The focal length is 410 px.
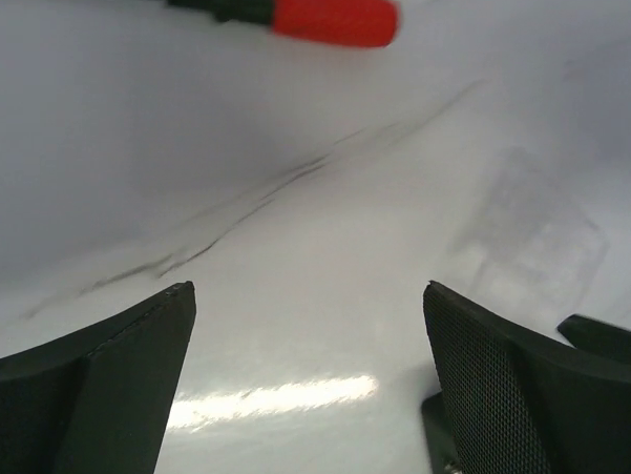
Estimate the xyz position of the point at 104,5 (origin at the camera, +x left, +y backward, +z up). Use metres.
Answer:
(0.079, -0.152, 0.087)

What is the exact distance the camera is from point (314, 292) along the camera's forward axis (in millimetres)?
204

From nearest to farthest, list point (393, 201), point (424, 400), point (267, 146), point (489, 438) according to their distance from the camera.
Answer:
point (489, 438), point (267, 146), point (393, 201), point (424, 400)

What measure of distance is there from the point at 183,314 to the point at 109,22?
114 millimetres

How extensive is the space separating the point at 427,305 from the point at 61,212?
14.3 centimetres

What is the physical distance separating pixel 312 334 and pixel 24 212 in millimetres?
135

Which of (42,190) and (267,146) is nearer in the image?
(42,190)

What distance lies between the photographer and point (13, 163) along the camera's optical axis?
0.15 metres

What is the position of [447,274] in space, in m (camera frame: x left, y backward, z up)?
(-0.075, -0.235, -0.022)

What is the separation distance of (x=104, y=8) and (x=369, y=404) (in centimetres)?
22.2

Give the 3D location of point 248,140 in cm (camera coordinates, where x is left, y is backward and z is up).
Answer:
(3.0, -18.1, 4.2)

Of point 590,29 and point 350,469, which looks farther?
point 590,29

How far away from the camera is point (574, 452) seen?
0.213 ft

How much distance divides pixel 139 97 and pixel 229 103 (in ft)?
0.12

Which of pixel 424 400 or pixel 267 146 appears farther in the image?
pixel 424 400

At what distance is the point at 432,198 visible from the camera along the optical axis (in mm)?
223

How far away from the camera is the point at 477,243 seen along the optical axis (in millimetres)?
240

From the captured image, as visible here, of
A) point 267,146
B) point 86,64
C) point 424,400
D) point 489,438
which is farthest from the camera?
point 424,400

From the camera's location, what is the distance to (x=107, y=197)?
162 mm

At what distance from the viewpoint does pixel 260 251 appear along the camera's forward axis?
190mm

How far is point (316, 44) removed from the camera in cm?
18.6

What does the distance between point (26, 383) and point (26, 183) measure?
118mm

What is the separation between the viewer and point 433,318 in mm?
139
